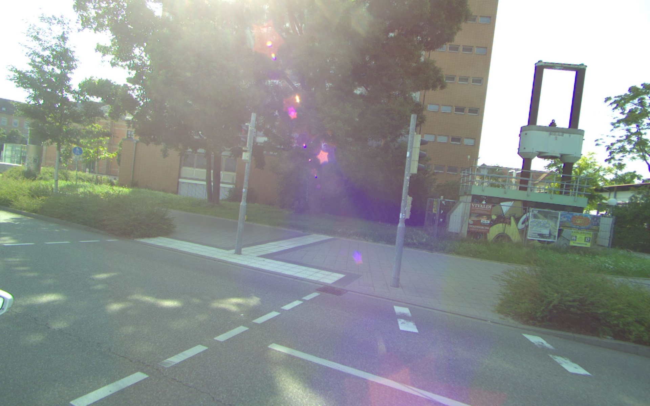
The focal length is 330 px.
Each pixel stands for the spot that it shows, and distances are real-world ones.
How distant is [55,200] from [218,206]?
380 inches

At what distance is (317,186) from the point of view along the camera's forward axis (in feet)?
68.2

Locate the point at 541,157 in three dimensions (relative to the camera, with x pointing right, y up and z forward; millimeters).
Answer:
(13504, 3307, 21028)

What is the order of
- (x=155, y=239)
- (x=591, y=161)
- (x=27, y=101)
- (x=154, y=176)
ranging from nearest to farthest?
(x=155, y=239) < (x=27, y=101) < (x=154, y=176) < (x=591, y=161)

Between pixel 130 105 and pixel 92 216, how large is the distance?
929 cm

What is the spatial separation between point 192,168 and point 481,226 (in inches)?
1058

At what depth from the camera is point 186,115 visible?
16.3 m

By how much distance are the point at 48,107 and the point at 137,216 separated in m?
5.52

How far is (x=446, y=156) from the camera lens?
41566 millimetres

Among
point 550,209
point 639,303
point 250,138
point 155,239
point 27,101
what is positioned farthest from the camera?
point 550,209

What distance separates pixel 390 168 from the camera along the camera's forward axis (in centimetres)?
1674

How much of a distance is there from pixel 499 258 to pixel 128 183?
33.4 m

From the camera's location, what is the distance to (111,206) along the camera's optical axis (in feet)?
32.9

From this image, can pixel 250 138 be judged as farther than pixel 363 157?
No

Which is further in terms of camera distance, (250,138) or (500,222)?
(500,222)

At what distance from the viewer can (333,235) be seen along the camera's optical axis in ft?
45.8

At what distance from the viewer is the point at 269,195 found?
101 feet

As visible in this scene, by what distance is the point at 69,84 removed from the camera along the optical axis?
12384 mm

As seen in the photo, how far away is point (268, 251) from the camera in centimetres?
936

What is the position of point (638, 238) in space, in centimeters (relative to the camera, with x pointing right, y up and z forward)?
(2882, -234, 3086)

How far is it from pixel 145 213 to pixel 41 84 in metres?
6.01

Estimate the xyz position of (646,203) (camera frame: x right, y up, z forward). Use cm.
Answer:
(2951, 72, 3078)

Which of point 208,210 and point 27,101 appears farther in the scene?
point 208,210
